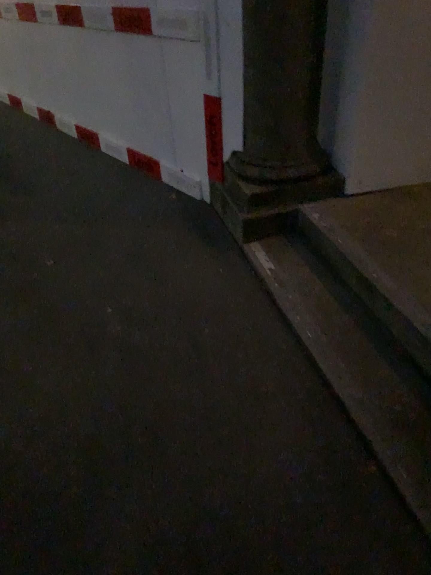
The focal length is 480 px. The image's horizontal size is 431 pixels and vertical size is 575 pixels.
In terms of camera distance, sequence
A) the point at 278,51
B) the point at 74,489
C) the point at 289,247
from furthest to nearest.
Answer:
the point at 289,247 → the point at 278,51 → the point at 74,489

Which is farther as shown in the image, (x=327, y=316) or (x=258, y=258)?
(x=258, y=258)

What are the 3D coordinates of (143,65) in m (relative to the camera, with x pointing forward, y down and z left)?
(3.21, -1.46, 0.48)

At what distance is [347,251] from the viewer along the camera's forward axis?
2.19 m

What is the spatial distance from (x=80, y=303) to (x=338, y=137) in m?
1.67

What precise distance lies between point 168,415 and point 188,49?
209 centimetres

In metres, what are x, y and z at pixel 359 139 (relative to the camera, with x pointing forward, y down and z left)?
(2.46, -0.74, -0.75)

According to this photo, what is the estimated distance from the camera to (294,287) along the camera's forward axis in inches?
89.6

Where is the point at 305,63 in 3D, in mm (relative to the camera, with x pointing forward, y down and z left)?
(2309, -1060, -441)

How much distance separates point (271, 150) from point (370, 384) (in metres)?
1.37

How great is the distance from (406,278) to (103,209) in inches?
81.9

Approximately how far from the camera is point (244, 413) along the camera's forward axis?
68.2 inches

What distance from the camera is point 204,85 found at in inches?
109

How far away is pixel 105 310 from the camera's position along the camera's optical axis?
2.32 m

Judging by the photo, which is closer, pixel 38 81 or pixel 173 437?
pixel 173 437

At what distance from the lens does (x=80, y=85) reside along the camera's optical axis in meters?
4.18

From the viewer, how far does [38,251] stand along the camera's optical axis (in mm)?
2846

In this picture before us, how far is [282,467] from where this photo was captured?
1.54 metres

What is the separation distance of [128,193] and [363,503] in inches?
105

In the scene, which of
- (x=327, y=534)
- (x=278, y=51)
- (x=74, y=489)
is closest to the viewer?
(x=327, y=534)

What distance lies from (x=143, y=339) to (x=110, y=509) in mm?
790

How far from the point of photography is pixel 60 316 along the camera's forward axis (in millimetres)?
2299

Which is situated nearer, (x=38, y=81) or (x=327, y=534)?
(x=327, y=534)
